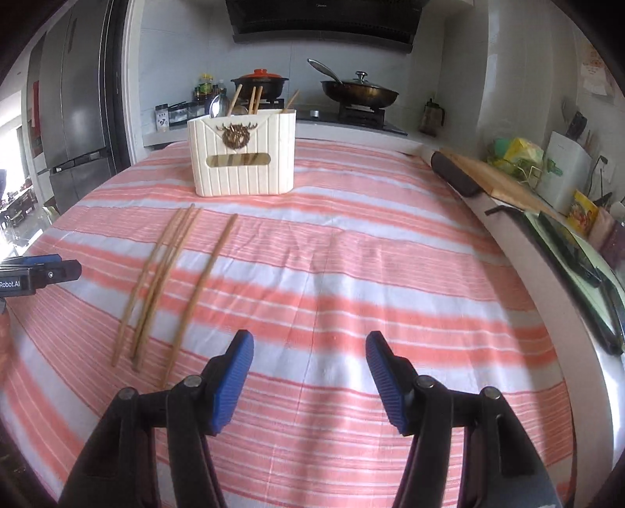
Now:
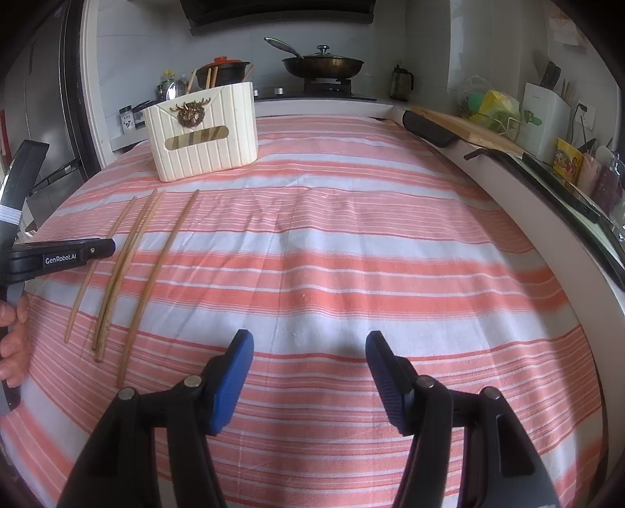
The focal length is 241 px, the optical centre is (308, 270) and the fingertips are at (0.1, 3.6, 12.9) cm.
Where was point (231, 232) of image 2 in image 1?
[270, 266]
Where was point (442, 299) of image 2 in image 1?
[446, 350]
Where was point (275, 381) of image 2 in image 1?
[306, 407]
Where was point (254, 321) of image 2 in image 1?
[290, 354]
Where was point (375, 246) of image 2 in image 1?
[396, 297]
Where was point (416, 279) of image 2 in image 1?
[427, 331]
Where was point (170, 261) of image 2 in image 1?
[211, 285]
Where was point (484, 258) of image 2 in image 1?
[488, 315]
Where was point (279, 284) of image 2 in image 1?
[313, 324]
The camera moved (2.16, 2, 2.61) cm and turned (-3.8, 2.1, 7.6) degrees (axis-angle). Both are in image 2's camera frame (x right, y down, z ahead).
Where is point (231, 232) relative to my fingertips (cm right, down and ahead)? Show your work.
Same point in image 1: (270, 266)
Lens distortion: too large to triangulate
Depth by eye ≈ 20.4 cm
Right of the camera ≈ -6.8 cm
Down from the camera ≈ -3.3 cm
Offset = (right, down, depth) - fingertips = (-6.8, -3.3, 20.4) - (0.1, 3.6, 12.9) = (-6.9, -6.9, 7.5) cm
Between the fingers? no
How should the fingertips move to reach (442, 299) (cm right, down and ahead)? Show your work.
Same point in image 1: (446, 350)
Lens distortion: too large to triangulate
Depth by eye ≈ 14.8 cm
Right of the camera ≈ 9.3 cm
Down from the camera ≈ 2.0 cm
Offset = (right, down, depth) - fingertips = (9.3, 2.0, 14.8) - (0.1, 3.6, 12.9) = (9.2, -1.6, 1.9) cm
Between the fingers? no
